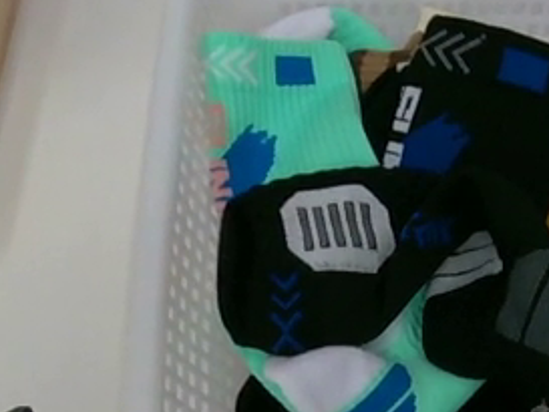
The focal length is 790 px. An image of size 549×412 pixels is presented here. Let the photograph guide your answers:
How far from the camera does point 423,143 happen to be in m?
0.372

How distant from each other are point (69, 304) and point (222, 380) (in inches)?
4.40

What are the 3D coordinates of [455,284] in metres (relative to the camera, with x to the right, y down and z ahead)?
(0.078, 0.034, 0.335)

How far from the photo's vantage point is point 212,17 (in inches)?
17.03

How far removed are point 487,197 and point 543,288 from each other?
50mm

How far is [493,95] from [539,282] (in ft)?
0.362

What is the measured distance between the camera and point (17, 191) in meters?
0.480

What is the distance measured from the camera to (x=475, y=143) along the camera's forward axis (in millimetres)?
366

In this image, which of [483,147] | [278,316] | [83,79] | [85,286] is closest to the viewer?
[278,316]

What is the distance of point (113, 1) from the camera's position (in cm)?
55.1

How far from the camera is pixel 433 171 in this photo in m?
0.371

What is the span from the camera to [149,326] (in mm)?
321

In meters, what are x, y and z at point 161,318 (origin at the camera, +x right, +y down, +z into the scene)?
(-0.047, 0.047, 0.325)

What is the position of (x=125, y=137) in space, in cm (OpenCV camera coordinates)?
(-9.1, -4.0, 49.5)

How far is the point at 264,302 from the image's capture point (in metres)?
0.340

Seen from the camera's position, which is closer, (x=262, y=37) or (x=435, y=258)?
(x=435, y=258)

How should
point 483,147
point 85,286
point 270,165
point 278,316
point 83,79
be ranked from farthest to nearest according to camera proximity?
point 83,79
point 85,286
point 270,165
point 483,147
point 278,316

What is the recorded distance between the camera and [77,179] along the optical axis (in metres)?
0.482

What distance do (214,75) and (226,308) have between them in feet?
0.414

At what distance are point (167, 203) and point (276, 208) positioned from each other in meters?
0.049

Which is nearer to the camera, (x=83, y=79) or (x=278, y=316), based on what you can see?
(x=278, y=316)

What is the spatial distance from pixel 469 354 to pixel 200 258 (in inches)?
5.35
